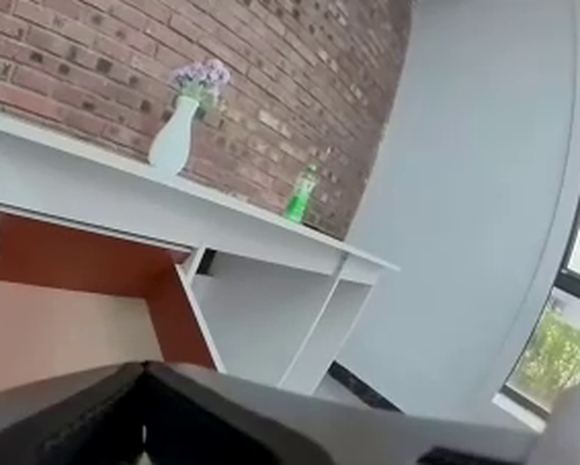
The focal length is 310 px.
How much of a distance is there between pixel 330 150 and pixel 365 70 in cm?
51.5

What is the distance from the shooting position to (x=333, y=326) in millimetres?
1193

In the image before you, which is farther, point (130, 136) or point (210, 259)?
point (210, 259)

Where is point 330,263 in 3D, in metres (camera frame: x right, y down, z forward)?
(0.105, 0.078, 0.845)

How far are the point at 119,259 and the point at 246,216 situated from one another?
8.44 inches

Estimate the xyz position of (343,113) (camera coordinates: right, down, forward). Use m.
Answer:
(0.303, -0.607, 1.660)

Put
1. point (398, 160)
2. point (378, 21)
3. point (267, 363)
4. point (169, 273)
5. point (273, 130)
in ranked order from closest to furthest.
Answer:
point (169, 273) < point (267, 363) < point (273, 130) < point (378, 21) < point (398, 160)

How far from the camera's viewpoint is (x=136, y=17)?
71.3 cm

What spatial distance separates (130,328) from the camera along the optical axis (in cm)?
42.3

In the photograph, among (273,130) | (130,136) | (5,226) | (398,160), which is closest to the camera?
(5,226)

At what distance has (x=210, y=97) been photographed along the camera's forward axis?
793 millimetres

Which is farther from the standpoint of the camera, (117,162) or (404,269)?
(404,269)

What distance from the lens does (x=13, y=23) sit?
45.7cm

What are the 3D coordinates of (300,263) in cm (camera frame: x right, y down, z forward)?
(2.4, 6.8, 72.9)

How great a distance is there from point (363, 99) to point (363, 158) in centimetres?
35.2

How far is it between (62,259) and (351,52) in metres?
1.698

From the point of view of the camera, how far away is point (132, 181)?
0.324m

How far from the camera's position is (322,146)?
1612 mm

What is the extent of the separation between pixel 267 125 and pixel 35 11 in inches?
37.17

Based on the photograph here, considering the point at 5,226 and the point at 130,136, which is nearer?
the point at 5,226

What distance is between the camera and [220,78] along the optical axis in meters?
0.760

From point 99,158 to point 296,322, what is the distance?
2.596ft

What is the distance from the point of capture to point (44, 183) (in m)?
0.244
